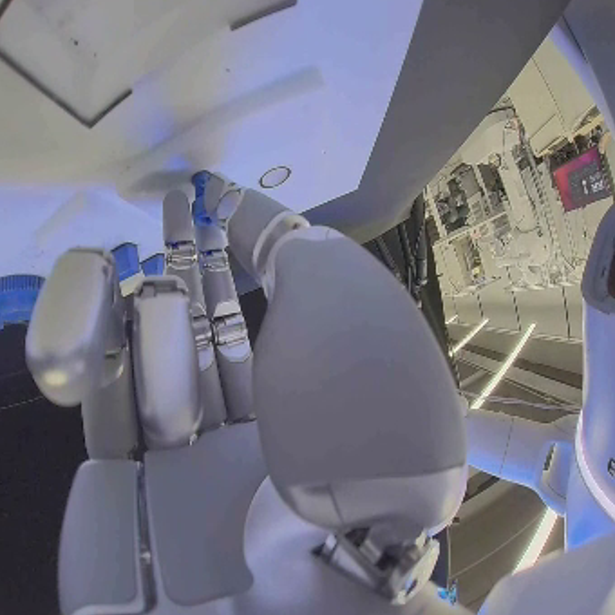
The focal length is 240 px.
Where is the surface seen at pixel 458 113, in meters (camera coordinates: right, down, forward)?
(0.140, -0.131, 0.168)

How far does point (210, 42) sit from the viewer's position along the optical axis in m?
0.06

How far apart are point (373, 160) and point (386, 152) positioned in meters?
0.01

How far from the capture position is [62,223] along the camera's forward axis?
88 millimetres

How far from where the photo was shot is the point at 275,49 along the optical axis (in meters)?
0.07

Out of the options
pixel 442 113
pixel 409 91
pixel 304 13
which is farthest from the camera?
pixel 442 113

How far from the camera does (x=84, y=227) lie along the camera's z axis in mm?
101

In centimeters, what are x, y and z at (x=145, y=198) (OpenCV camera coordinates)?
(-8.9, -4.8, 11.0)

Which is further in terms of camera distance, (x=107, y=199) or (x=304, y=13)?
(x=107, y=199)

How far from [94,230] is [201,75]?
108 mm

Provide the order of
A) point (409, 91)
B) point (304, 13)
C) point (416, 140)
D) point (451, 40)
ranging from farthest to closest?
1. point (416, 140)
2. point (409, 91)
3. point (451, 40)
4. point (304, 13)

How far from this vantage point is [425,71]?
0.356ft

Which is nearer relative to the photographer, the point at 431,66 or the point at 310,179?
the point at 431,66

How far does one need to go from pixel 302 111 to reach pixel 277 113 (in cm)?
1.4

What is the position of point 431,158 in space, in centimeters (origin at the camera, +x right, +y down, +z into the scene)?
(15.0, -13.4, 24.7)

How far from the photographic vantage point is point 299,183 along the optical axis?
7.10 inches

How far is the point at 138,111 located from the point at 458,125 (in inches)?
10.41

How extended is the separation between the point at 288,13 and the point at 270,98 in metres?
0.04

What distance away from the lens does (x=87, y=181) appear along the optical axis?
0.08 m

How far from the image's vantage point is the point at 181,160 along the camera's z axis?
98 mm

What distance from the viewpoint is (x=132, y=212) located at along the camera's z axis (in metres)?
0.11

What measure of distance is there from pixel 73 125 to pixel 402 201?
432 millimetres

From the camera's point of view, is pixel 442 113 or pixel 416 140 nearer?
pixel 442 113
